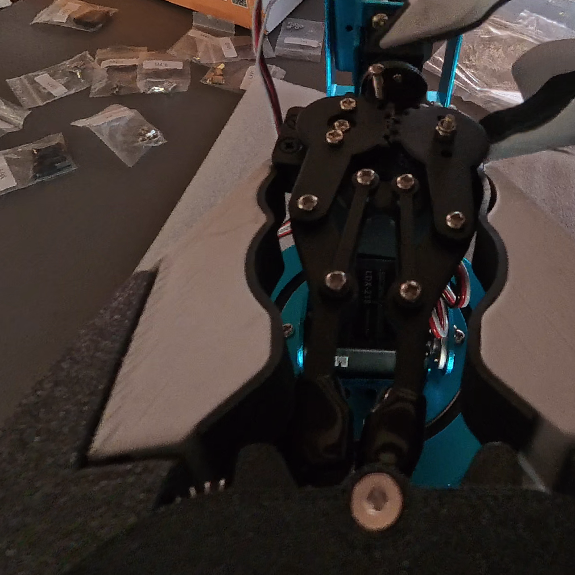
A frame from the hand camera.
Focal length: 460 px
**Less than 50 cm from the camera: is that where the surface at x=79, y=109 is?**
yes

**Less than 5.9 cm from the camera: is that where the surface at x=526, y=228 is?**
no

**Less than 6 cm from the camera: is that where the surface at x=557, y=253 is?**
no

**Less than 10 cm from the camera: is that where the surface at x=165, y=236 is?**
no

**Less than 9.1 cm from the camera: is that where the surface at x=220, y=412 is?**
yes

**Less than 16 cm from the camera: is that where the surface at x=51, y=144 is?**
no

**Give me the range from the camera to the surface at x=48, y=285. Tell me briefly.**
The distance from the camera to the surface at x=48, y=285 is 31.0 cm.

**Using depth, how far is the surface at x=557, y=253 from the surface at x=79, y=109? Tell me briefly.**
The real-world distance between the surface at x=557, y=253 and the surface at x=79, y=109 is approximately 38.2 cm.

